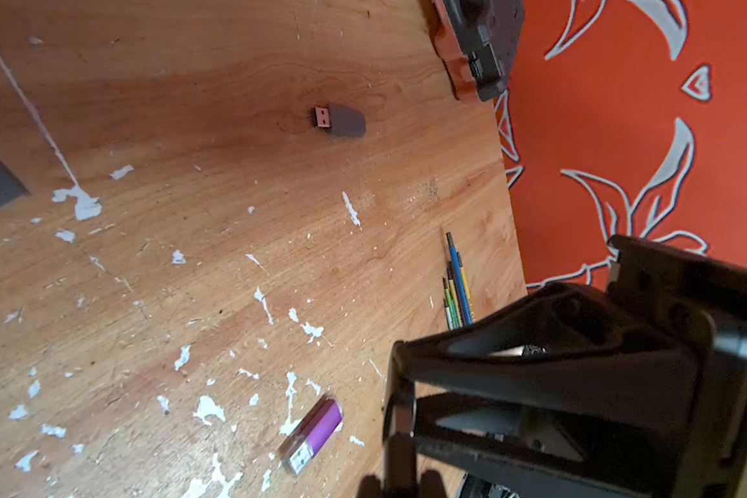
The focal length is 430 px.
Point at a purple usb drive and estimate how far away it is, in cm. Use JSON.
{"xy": [322, 421], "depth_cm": 27.5}
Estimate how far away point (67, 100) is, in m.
0.174
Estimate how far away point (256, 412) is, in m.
0.241
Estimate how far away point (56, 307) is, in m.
0.166
